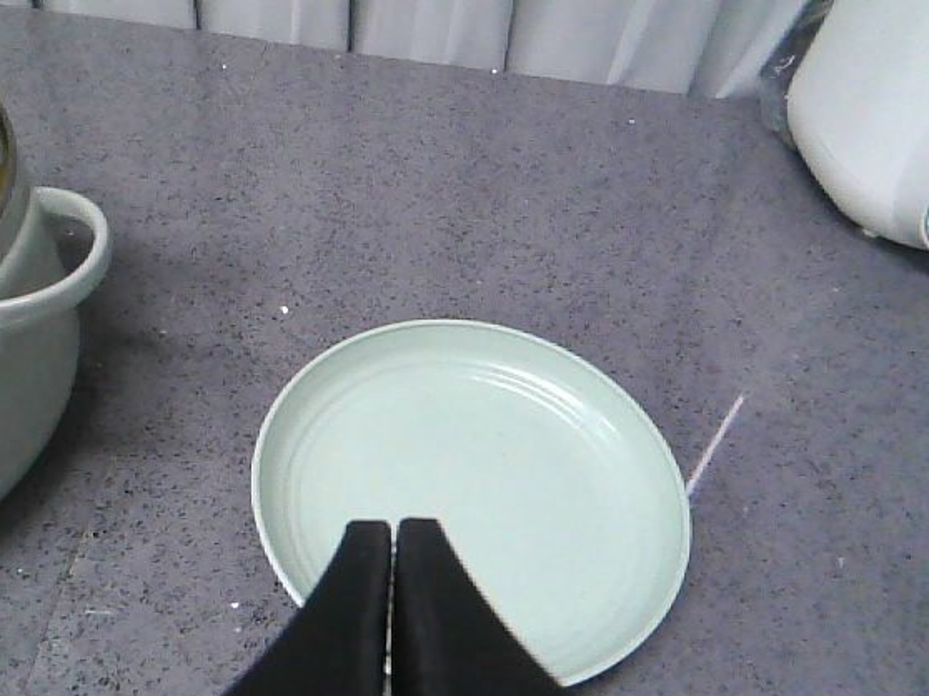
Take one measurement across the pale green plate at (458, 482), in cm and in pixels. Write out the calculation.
Physical span: about 19.8 cm
Opposite edges: (263, 423), (688, 552)
Apparent span = sqrt((688 - 263)^2 + (552 - 423)^2) = 444 px
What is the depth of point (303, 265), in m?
0.503
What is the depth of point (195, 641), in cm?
34.4
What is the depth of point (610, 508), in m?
0.390
